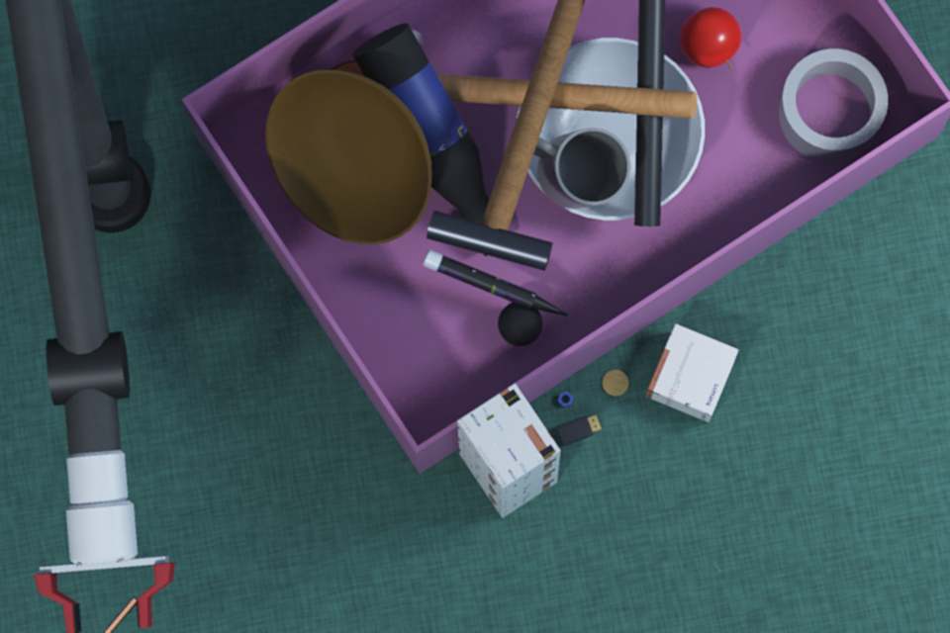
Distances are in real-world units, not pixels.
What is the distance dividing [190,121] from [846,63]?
2.061ft

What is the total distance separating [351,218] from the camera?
10.133 feet

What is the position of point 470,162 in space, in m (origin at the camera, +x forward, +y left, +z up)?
(3.062, 0.004, 0.145)

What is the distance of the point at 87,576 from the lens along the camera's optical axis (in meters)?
3.065

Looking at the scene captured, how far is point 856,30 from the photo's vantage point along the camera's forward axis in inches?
124.59

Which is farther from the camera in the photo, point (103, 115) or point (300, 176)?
point (300, 176)

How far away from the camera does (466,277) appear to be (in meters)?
3.059

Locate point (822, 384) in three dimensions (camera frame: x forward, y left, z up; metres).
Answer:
(3.096, -0.331, -0.064)

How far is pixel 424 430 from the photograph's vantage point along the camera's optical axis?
121.55 inches

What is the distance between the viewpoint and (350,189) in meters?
3.096

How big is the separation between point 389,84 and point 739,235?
0.373m

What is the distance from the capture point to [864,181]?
311.8cm

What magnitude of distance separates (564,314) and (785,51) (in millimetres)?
347

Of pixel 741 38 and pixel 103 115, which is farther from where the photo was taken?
pixel 741 38

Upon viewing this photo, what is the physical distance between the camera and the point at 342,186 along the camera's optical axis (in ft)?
10.162

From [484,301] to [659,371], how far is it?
18.5 centimetres

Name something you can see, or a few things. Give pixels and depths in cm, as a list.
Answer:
- bowl (349, 156): 308.8 cm
- box (509, 450): 289.8 cm
